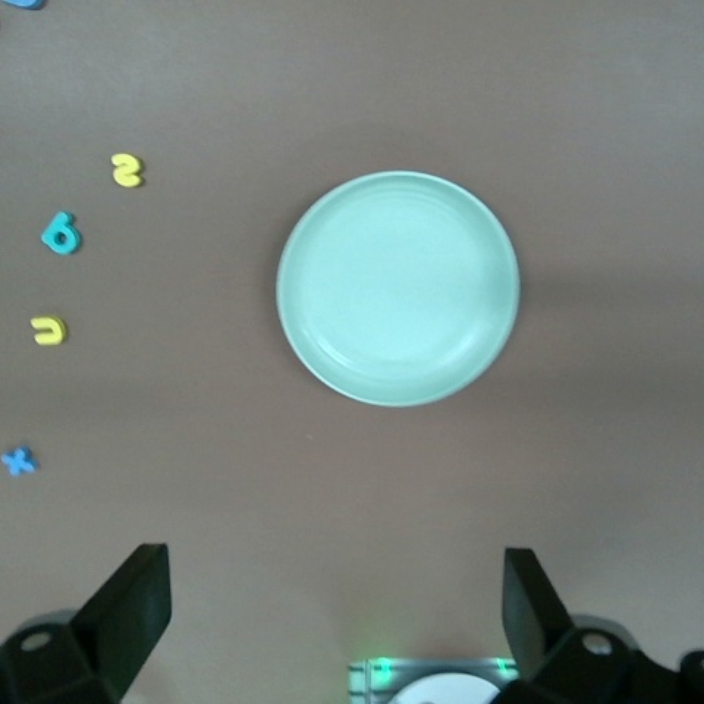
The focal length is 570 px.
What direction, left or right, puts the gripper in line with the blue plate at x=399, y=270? right
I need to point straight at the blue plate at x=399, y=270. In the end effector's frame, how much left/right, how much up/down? 3.1 cm to the right / 9.3 cm up
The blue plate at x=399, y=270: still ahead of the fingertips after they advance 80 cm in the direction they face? nope
